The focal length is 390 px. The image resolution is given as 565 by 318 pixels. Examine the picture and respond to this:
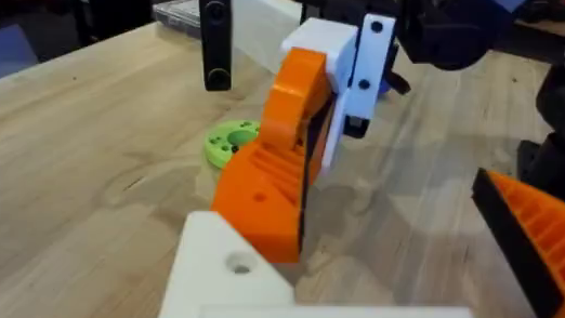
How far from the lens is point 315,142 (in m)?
0.223

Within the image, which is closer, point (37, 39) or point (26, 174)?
point (26, 174)

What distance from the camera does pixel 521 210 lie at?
14.1 cm

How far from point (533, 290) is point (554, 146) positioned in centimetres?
34.8

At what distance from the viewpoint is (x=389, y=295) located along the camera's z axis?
13.09 inches

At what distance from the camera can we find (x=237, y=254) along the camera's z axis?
112 mm

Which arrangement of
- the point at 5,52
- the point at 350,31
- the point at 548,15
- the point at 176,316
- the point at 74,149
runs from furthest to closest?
the point at 548,15 → the point at 5,52 → the point at 74,149 → the point at 350,31 → the point at 176,316

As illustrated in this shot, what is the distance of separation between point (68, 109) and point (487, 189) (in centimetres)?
52.4

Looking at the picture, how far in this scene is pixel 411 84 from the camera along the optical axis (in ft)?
2.244

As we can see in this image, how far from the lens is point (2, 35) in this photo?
4.665 ft

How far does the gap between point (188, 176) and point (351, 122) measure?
0.216 metres

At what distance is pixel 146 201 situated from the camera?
15.79 inches

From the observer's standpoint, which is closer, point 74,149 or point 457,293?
point 457,293

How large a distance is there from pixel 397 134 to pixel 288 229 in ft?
1.468

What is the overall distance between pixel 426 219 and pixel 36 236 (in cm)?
37.7

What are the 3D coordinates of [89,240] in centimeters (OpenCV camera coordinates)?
(-17.3, 7.3, 35.6)

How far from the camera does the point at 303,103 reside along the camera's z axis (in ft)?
0.580

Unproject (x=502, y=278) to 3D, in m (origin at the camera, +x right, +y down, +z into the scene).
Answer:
(0.203, 0.110, 0.355)

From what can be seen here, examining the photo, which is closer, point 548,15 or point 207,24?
point 207,24

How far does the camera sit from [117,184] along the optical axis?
1.373ft

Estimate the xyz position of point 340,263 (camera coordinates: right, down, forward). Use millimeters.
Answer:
(53, 95, 356)

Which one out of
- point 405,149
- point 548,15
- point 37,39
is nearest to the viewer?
point 405,149

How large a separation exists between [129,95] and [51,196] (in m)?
0.216
